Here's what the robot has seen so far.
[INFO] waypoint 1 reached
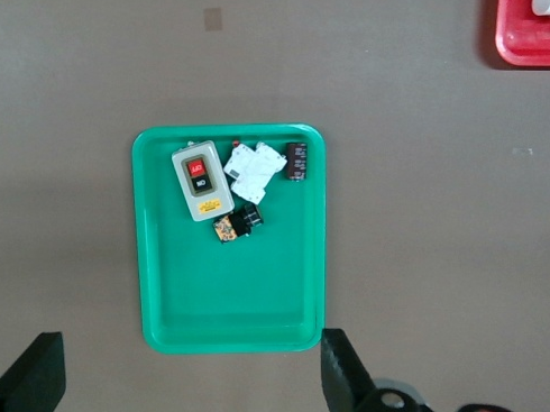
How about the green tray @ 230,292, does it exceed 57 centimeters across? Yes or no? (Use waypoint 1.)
No.
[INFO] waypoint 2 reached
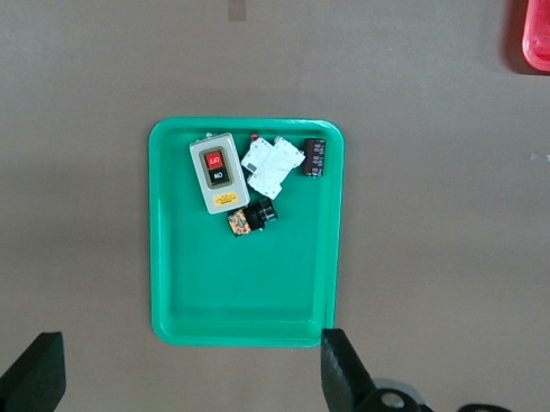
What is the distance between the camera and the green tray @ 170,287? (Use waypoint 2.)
It's roughly 64.7 centimeters from the lens.
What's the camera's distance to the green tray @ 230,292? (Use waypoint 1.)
Maybe 65.2 centimeters.
